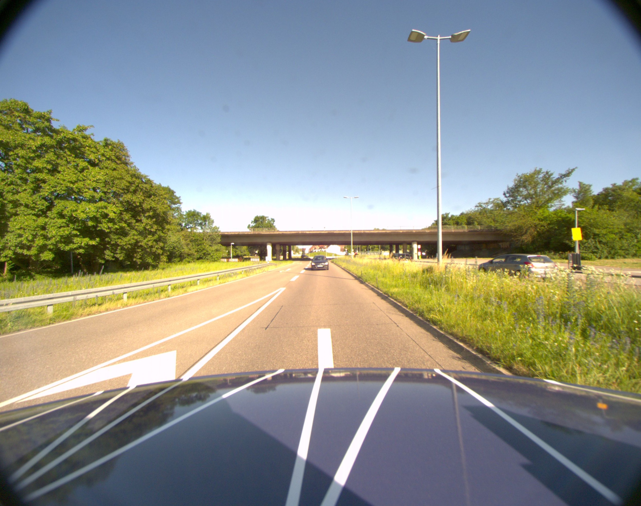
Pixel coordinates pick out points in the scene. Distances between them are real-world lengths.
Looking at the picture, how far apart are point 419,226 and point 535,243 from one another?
799 inches

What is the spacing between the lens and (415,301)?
6.00 m

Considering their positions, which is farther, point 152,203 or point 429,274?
point 152,203

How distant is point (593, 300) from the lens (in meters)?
4.05

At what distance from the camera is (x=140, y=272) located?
19673mm

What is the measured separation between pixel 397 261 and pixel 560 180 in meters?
43.9

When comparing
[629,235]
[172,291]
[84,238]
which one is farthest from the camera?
[629,235]

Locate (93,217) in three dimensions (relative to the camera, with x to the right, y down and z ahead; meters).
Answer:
(-13.87, -2.33, 13.66)

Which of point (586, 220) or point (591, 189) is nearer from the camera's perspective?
point (586, 220)

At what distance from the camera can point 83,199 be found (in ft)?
49.6

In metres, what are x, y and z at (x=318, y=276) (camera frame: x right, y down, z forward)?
(-0.23, 1.55, 16.60)

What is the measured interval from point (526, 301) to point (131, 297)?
13.9m

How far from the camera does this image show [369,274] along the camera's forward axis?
1269 cm

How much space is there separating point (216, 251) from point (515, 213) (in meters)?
58.3

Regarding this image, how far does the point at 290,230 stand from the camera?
51533 millimetres

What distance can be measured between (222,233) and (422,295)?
2073 inches

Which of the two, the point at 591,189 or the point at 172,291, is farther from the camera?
the point at 591,189

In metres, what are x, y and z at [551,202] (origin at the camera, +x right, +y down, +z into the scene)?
(41.74, -9.52, 40.85)

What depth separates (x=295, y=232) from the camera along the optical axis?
50.4 metres

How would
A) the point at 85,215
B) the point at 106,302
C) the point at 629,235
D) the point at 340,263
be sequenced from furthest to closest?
1. the point at 629,235
2. the point at 340,263
3. the point at 85,215
4. the point at 106,302

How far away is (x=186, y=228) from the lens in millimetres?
41029

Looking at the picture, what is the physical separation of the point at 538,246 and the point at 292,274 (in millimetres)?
47372

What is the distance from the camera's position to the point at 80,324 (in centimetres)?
653
